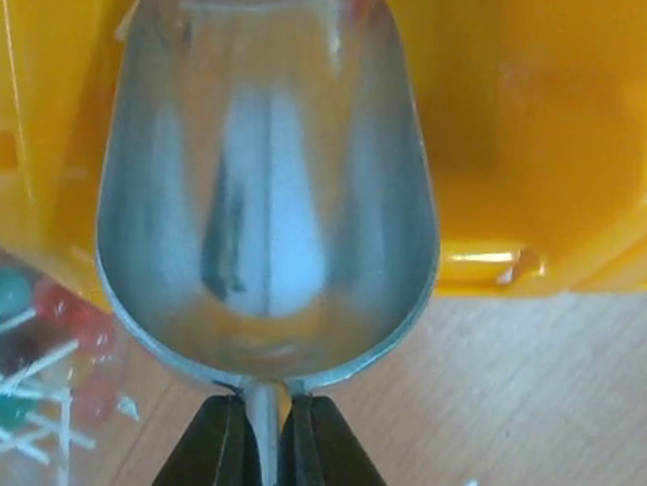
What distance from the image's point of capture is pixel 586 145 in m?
0.129

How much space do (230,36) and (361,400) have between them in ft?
0.436

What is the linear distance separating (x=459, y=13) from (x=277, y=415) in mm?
127

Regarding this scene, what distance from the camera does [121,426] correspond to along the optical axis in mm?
215

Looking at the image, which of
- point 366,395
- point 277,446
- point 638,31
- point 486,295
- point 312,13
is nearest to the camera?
point 277,446

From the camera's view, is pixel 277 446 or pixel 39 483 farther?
pixel 39 483

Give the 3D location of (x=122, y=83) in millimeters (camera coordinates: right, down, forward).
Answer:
(-40, -32, 123)

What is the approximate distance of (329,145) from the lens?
0.407ft

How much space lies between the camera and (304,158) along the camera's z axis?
123 mm

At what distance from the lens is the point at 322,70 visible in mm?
128

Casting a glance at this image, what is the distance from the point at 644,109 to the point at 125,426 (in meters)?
0.182

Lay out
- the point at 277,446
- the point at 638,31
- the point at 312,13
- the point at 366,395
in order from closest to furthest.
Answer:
the point at 277,446 < the point at 638,31 < the point at 312,13 < the point at 366,395

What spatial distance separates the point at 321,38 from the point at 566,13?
50 millimetres

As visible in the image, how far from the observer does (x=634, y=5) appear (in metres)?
0.107

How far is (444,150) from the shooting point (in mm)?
181

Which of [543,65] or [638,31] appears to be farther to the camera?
[543,65]

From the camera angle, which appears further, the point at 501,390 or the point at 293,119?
the point at 501,390

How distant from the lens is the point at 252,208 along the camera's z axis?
0.119 metres

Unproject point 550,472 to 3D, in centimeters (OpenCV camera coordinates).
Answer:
(7.7, 7.8, 23.0)

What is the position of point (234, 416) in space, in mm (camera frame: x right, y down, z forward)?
(-12, 23, 84)

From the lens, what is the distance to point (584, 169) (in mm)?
131

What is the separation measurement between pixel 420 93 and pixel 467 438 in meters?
0.118
